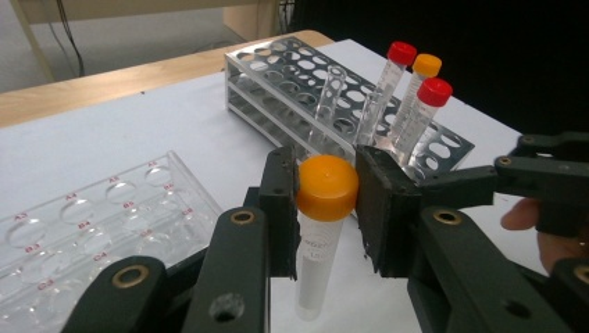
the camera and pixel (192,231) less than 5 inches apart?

no

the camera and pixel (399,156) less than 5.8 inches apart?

no

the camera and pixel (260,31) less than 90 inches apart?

yes

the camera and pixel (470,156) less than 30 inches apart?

yes

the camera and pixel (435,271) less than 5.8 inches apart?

yes

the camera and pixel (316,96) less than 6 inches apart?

no

